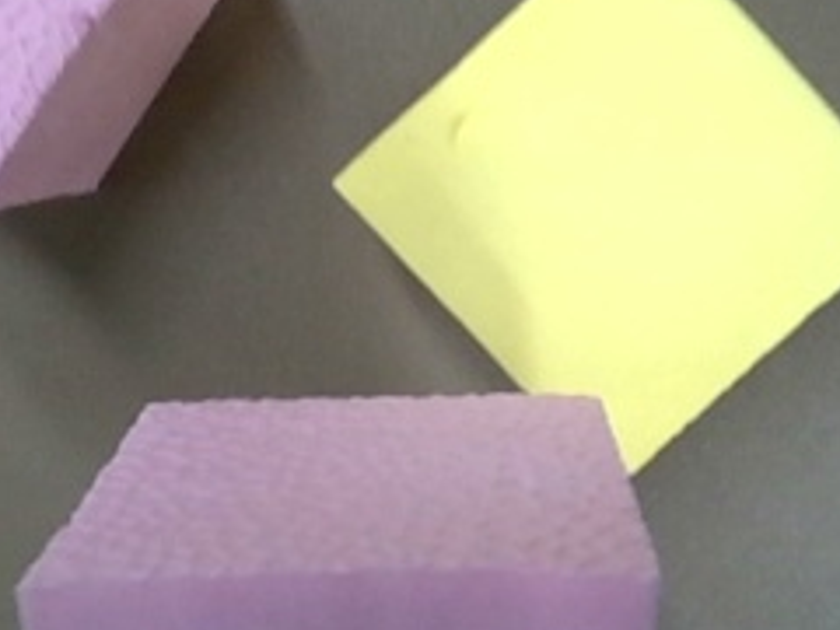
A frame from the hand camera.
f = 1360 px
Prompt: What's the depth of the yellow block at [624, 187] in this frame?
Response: about 19.6 cm

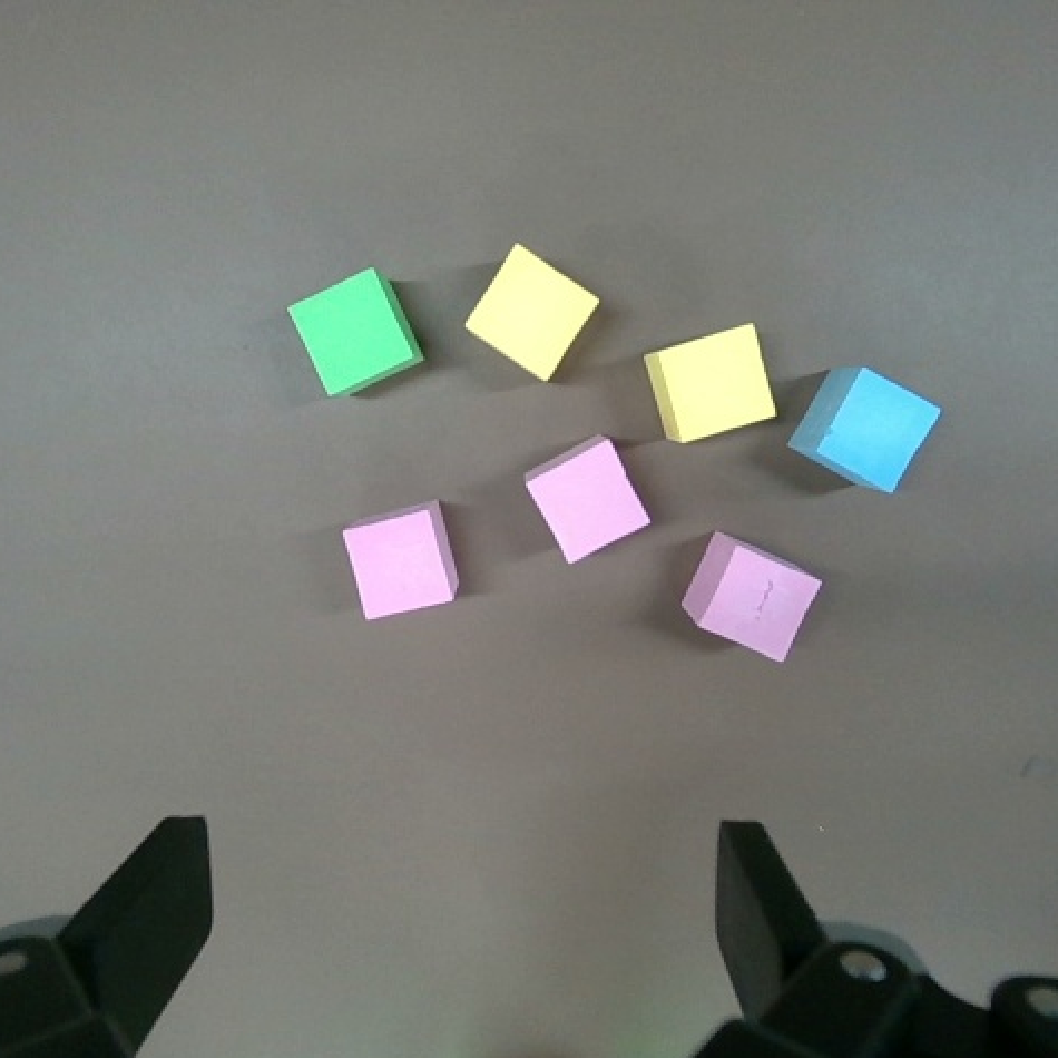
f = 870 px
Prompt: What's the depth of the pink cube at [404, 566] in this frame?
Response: about 56.5 cm

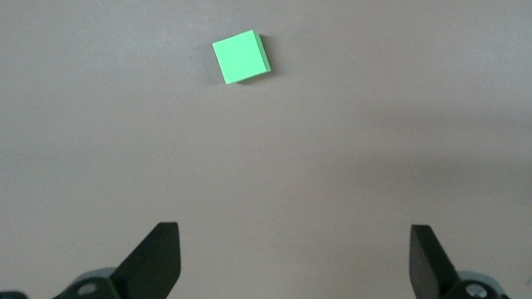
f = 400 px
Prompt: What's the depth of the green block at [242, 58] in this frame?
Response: about 55.3 cm

